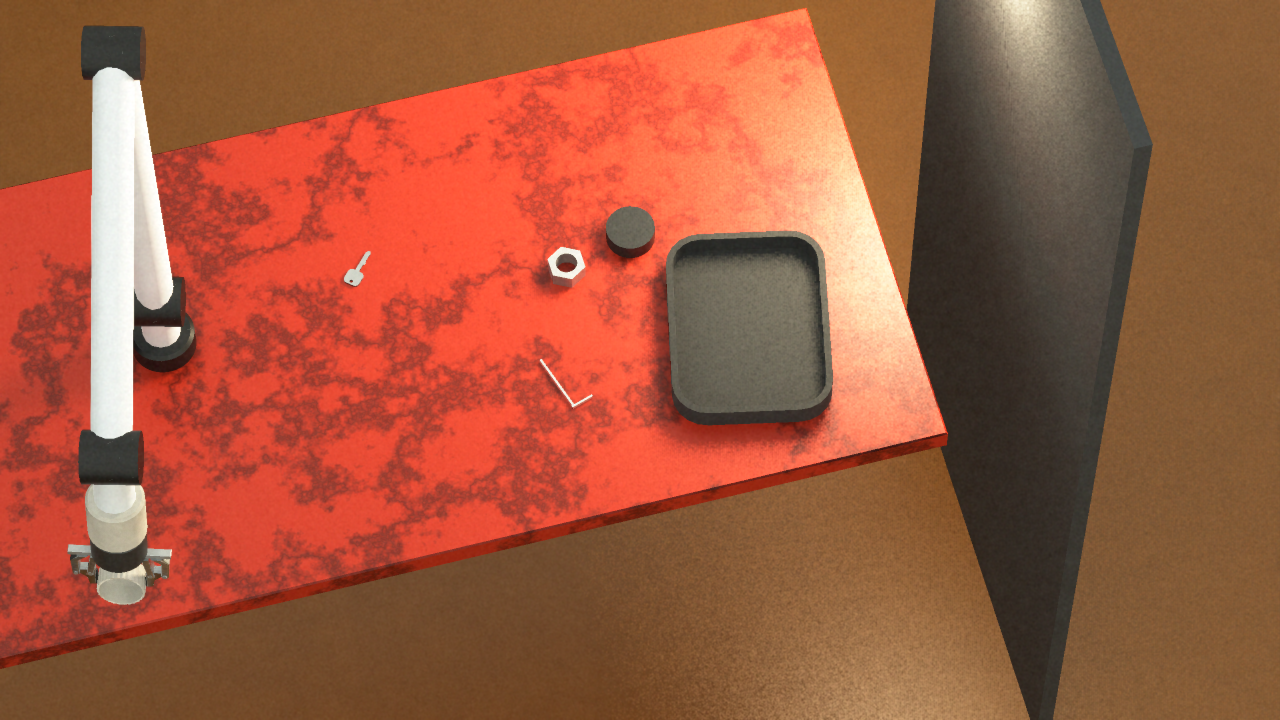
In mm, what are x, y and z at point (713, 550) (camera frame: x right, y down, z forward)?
(97, 251, 6345)

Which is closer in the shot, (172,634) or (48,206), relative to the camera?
(48,206)

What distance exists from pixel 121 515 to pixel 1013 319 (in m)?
1.268

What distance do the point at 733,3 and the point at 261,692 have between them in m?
1.228

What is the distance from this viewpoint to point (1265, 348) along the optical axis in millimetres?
6487

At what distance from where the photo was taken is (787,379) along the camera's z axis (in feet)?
17.838

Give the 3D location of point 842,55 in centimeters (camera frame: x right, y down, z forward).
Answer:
(28.2, -42.4, 671.2)

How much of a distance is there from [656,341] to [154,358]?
567 mm

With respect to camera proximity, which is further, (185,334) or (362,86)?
(362,86)

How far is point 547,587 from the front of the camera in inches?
248.84

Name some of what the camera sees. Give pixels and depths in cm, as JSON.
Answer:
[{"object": "nut", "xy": [566, 276], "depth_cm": 548.2}, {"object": "hex key", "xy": [561, 389], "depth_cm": 543.1}]

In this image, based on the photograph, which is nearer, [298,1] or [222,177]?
[222,177]

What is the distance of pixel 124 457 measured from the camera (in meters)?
4.888

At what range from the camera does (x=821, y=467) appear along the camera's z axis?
17.710 feet

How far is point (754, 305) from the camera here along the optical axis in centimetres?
548.3

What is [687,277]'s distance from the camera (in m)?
5.501

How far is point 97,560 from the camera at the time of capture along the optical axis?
5.028 m

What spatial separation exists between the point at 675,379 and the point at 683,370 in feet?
0.124
